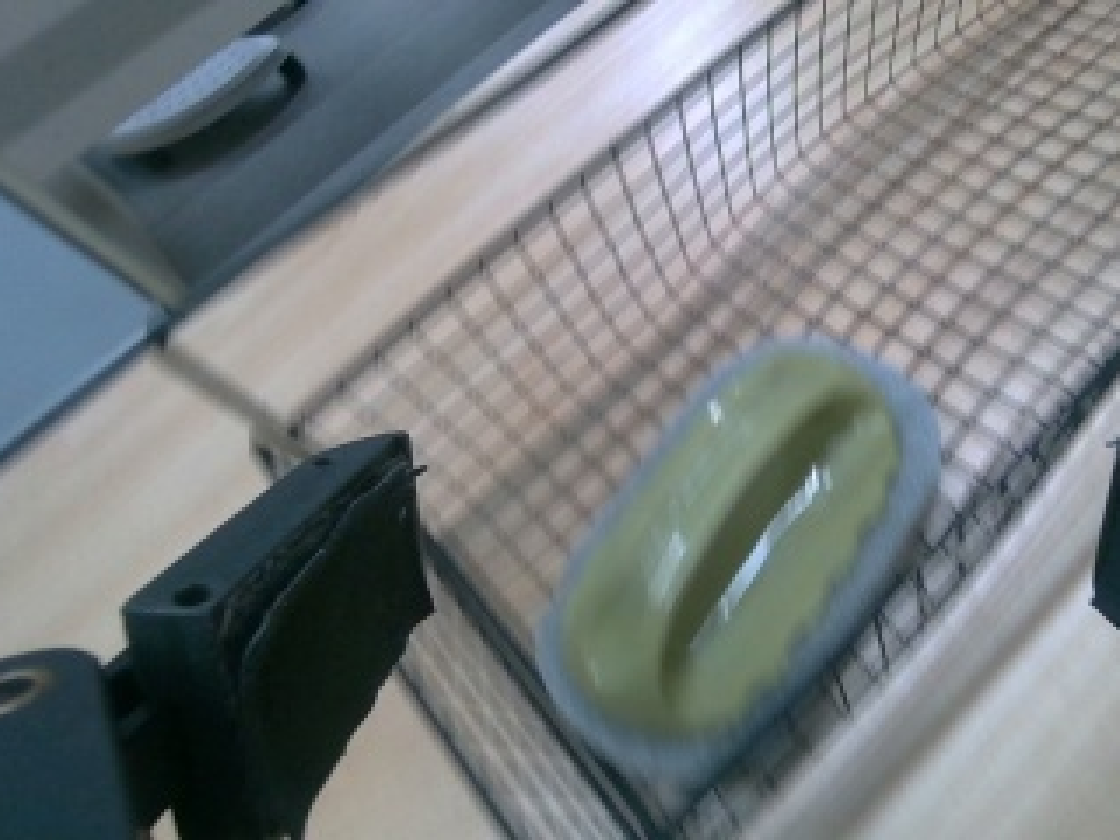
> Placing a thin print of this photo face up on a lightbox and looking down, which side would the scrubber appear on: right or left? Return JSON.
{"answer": "right"}
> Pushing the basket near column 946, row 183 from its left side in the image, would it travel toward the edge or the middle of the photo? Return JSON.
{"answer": "the edge"}
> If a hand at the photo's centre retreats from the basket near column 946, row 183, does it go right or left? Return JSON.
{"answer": "left"}
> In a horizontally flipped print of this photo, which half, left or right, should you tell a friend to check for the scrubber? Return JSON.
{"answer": "left"}
